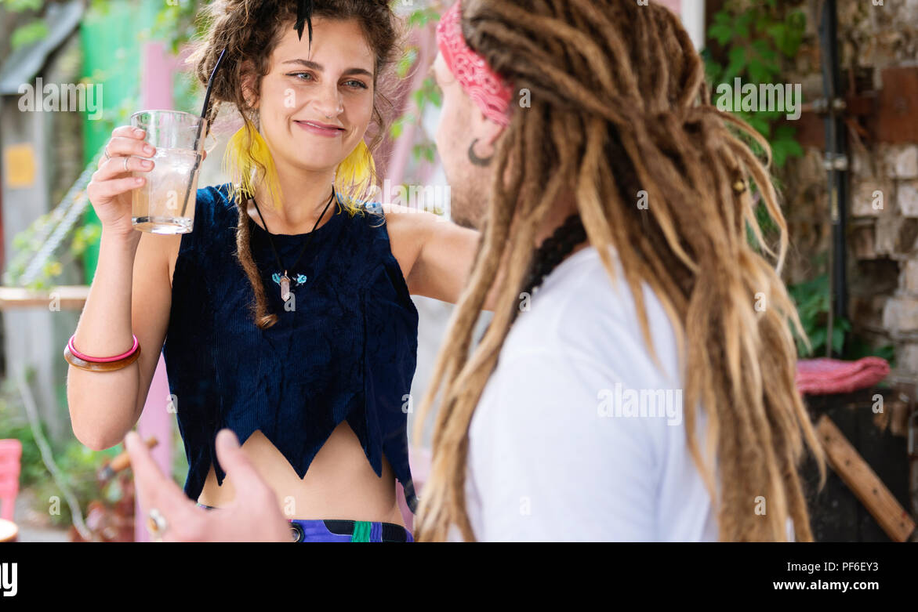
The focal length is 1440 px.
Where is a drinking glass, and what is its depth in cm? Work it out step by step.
Position in the image: (169, 171)
Edges: (162, 233), (175, 112)
Size in pixels = sqrt((175 - 162)^2 + (233 - 112)^2) = 122 px
Actual size: about 11.0 cm
Depth = focal length * actual size / size in pixels = 1440 * 11.0 / 122 = 129.8 cm
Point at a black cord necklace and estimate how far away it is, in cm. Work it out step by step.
Position in the image: (284, 271)
Edges: (281, 300), (331, 185)
Size in pixels = sqrt((331 - 281)^2 + (300 - 185)^2) = 125 px
Actual size: about 12.4 cm
Depth = focal length * actual size / size in pixels = 1440 * 12.4 / 125 = 142.8 cm
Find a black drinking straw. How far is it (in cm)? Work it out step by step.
Position in the image: (197, 137)
Edges: (181, 217), (222, 49)
Size in pixels = sqrt((222 - 181)^2 + (217 - 49)^2) = 173 px
Actual size: about 15.9 cm
Depth = focal length * actual size / size in pixels = 1440 * 15.9 / 173 = 132.3 cm
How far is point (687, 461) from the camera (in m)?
1.029
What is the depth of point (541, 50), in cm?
106.5
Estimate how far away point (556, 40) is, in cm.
106.8
